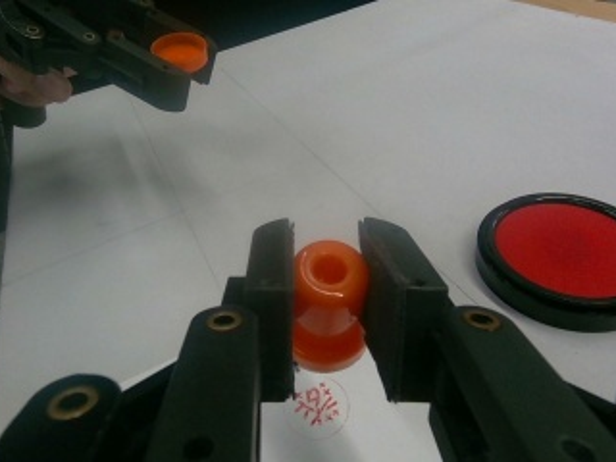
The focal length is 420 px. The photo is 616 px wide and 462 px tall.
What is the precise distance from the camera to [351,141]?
282 millimetres

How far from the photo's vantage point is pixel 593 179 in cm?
22.3

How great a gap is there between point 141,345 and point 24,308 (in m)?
0.077

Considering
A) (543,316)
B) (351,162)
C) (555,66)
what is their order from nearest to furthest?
(543,316), (351,162), (555,66)

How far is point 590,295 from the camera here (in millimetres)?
160

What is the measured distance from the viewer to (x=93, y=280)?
217 millimetres

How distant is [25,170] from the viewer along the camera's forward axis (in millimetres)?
313

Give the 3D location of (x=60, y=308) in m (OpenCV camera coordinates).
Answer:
(-0.125, 0.039, 0.205)

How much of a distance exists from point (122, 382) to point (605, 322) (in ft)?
0.617

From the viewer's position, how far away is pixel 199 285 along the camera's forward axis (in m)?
0.205

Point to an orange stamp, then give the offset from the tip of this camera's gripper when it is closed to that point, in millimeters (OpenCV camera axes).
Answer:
[326,301], offset (0, 7, -32)

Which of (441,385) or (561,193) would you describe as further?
(561,193)

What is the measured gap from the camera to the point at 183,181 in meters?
0.274

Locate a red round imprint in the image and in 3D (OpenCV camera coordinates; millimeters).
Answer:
(316, 405), at (3, 64, 154)

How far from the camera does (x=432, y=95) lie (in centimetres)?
31.3

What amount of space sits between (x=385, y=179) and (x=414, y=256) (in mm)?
174

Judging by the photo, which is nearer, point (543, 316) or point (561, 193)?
point (543, 316)

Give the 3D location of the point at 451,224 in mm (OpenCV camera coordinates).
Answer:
(72, -3, 214)
